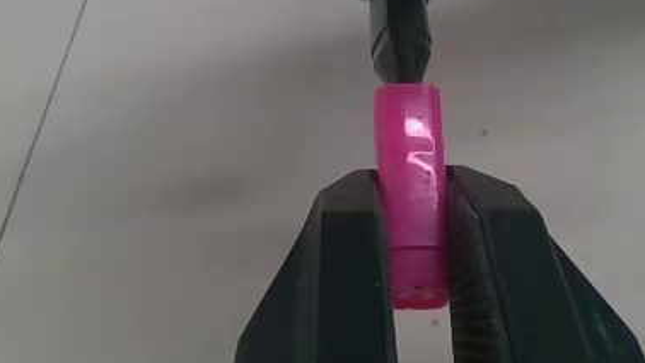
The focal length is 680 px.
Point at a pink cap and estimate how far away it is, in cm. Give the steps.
Position in the image: (408, 109)
Opposite edges: (406, 85), (419, 309)
Size in the image = √((419 - 406)² + (309 - 85)²) = 224 px
Physical size ≈ 3.3 cm
Depth = focal length · physical size / size in the image = 680 · 3.3 / 224 = 10.0 cm
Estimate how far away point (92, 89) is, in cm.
28.2
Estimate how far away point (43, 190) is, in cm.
25.1
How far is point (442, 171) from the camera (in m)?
0.095
